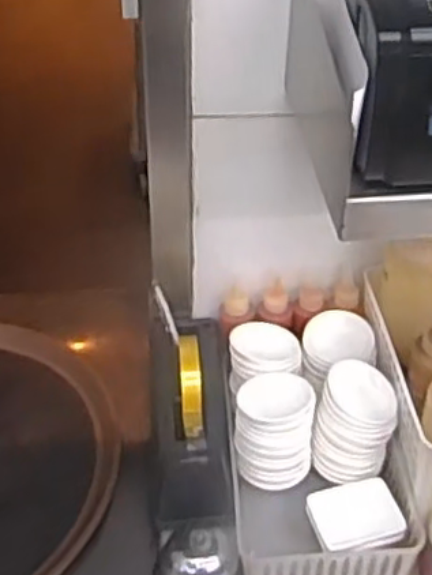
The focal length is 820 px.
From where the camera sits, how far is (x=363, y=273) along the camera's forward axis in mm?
924

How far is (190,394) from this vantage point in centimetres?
83.2

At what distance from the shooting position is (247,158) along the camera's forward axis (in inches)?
32.62

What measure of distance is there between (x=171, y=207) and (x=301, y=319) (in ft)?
0.654

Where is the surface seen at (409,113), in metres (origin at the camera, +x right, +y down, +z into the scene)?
(0.129, -0.116, 0.535)

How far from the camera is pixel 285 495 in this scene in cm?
84.0

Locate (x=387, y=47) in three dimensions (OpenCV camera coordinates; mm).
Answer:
(109, -153, 506)

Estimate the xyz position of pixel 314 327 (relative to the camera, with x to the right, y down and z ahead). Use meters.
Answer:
(0.105, 0.042, 0.889)

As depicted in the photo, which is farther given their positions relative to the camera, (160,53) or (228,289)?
(228,289)

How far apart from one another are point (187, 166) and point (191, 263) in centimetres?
12.2

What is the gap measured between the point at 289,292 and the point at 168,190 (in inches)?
7.31

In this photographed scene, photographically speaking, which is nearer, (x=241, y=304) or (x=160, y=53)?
(x=160, y=53)

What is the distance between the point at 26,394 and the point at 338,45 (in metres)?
0.579

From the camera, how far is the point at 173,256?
2.925ft

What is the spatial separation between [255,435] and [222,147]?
0.285 metres

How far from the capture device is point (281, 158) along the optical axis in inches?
32.67

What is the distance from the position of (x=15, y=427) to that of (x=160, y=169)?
0.341 meters

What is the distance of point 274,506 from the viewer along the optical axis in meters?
0.832

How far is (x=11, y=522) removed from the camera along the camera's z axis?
0.832 meters

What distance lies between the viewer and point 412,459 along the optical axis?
2.582ft

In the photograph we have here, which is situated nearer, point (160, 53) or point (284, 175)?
point (160, 53)
